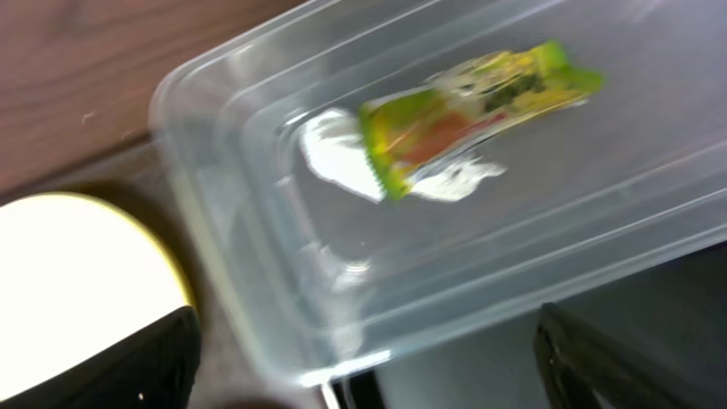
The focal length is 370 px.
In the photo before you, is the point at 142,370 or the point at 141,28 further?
the point at 141,28

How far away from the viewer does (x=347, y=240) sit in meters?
0.238

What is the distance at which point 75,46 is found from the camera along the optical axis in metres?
0.255

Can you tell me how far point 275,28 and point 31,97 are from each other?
18.4cm

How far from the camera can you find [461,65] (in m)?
0.215

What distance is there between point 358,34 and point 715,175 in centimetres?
23.2

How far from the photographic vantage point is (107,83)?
254mm

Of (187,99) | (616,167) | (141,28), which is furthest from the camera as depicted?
(141,28)

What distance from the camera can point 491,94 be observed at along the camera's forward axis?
203 millimetres

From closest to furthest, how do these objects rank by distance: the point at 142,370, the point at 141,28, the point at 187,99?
1. the point at 142,370
2. the point at 187,99
3. the point at 141,28

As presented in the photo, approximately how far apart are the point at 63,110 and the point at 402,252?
258 millimetres

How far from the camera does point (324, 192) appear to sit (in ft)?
0.784

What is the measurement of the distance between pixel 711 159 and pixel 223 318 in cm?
32.2

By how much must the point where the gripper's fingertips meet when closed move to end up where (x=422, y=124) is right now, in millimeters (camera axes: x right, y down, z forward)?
(33, -76, 99)

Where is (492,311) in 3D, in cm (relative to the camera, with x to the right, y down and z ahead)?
(8.4, 6.9, 23.3)

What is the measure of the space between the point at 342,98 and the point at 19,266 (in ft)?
0.807

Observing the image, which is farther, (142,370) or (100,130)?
(100,130)

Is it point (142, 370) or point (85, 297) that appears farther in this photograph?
point (85, 297)

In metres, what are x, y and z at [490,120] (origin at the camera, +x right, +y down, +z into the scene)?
(0.070, -0.044, 0.198)

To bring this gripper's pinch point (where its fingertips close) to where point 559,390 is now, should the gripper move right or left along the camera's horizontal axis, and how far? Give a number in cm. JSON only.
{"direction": "right", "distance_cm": 4.4}

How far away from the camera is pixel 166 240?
253 millimetres

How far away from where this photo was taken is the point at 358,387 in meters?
0.241

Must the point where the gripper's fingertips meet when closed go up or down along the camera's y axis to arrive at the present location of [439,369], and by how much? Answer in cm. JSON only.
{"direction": "down", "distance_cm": 7.3}

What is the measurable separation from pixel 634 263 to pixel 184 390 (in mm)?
250

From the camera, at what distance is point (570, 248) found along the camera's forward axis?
0.227 m

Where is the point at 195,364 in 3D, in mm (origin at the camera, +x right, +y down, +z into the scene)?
(-43, 42, 96)

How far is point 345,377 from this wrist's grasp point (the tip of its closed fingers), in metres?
0.168
